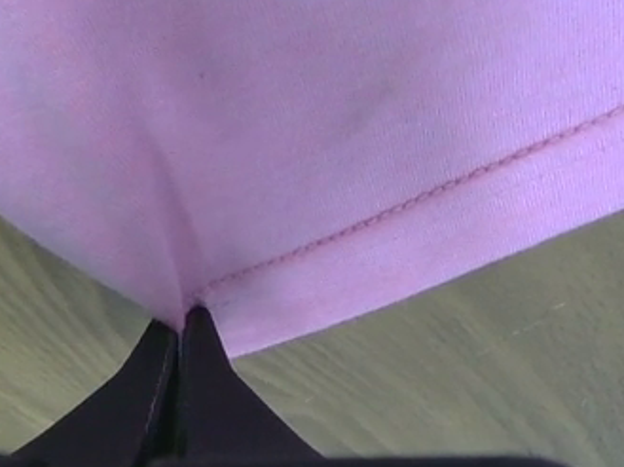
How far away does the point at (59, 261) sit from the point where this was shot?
Maybe 13.2 centimetres.

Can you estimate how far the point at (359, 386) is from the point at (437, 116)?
That's roughly 7.5 centimetres.

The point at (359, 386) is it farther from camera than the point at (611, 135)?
yes

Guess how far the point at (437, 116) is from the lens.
The point at (437, 116) sits about 12.3 centimetres away.

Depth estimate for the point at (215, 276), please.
Maybe 14.1 centimetres.

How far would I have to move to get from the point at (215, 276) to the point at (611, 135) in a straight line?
Somewhere around 7.3 centimetres.

